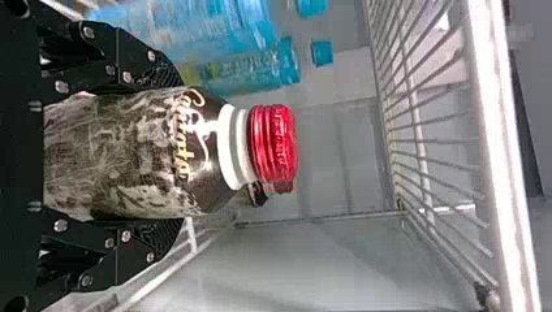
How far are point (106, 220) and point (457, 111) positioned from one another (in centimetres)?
49.8

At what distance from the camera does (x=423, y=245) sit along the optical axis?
31.5 cm

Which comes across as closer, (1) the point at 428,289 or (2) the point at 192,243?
(1) the point at 428,289

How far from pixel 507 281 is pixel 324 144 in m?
0.373

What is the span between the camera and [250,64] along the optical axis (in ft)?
1.115

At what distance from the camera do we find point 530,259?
13.6cm

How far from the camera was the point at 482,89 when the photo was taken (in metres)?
0.136

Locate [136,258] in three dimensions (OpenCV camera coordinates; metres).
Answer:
(-0.066, 0.047, 0.127)

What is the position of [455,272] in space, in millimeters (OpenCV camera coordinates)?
(151, 102, 243)

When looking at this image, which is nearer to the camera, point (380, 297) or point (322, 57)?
point (380, 297)

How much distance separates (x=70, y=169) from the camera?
5.20 inches

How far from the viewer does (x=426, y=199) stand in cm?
29.6

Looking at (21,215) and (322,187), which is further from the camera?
(322,187)

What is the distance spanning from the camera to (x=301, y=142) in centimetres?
51.0

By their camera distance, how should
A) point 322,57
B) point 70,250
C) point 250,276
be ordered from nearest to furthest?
point 70,250, point 250,276, point 322,57

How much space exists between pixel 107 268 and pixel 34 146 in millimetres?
56

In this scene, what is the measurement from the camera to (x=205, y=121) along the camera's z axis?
0.131 m

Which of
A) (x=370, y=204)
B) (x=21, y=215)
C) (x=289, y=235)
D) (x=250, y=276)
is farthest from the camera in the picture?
(x=370, y=204)

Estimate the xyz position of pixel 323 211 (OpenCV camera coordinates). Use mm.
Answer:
(77, 102, 509)

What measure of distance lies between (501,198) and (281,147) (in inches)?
4.32

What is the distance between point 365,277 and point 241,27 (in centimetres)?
23.7

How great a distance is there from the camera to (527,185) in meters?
0.423

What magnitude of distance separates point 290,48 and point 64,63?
0.256 m
